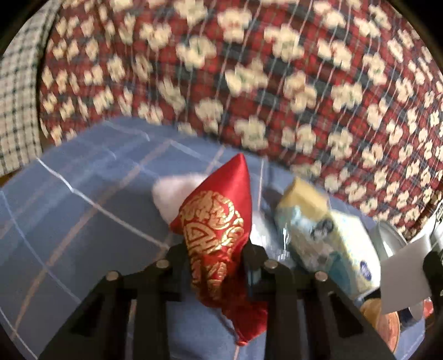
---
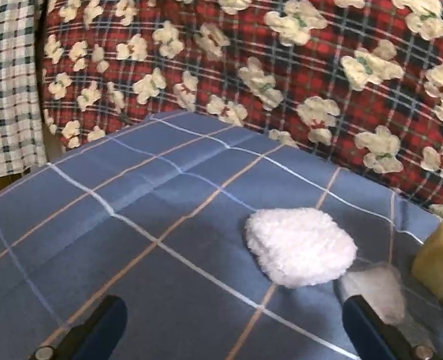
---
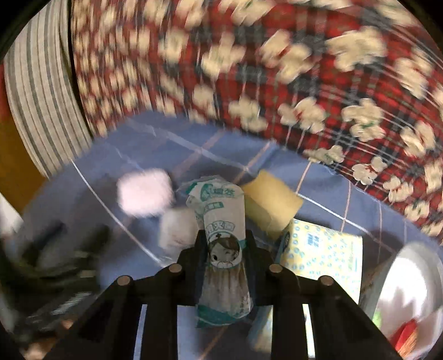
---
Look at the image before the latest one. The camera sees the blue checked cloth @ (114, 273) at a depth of 15.9 centimetres.
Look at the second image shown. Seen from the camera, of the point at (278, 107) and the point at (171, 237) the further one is the point at (278, 107).
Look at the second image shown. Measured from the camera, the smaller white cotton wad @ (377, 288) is 15.3 centimetres away.
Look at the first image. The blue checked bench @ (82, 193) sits 15.6 centimetres from the camera.
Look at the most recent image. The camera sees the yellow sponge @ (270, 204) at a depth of 16.6 centimetres.
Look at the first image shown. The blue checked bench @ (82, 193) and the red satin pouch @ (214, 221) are 17.3 centimetres apart.
